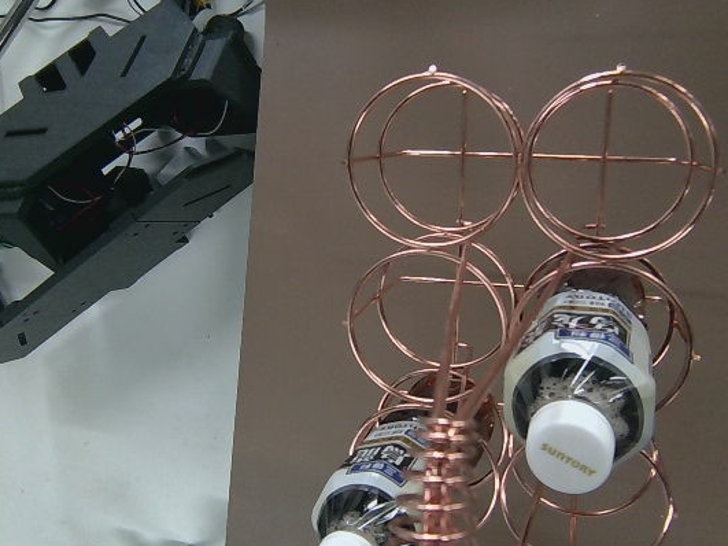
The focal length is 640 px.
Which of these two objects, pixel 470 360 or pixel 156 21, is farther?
pixel 156 21

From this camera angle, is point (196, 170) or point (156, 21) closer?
point (196, 170)

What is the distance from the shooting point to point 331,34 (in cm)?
56.9

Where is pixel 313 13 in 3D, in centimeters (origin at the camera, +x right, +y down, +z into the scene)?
(-4.5, -23.0, 57.1)

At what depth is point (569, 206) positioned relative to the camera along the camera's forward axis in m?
0.53

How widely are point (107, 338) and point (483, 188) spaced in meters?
0.49

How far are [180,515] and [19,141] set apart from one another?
458 mm

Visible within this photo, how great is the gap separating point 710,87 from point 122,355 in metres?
0.67

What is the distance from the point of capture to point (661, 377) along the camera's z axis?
52.3 cm

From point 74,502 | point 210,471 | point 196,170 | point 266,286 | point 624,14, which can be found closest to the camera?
point 624,14

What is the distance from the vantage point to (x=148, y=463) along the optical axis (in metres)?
0.77

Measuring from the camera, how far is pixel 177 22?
598 millimetres

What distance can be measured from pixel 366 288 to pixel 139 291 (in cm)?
32.0

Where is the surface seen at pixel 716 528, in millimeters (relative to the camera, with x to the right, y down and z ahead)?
(294, 213, 519)

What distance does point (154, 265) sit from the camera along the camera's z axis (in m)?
0.74

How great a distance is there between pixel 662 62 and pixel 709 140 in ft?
0.24

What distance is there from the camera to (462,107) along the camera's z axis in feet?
1.76

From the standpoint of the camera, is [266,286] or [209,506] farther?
[209,506]

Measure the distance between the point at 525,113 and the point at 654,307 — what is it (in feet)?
0.63

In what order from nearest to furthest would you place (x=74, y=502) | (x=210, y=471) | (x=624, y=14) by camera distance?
(x=624, y=14) < (x=210, y=471) < (x=74, y=502)

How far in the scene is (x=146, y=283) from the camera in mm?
753

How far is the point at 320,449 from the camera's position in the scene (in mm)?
604

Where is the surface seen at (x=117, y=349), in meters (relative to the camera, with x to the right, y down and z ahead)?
(-0.296, 0.092, 0.771)
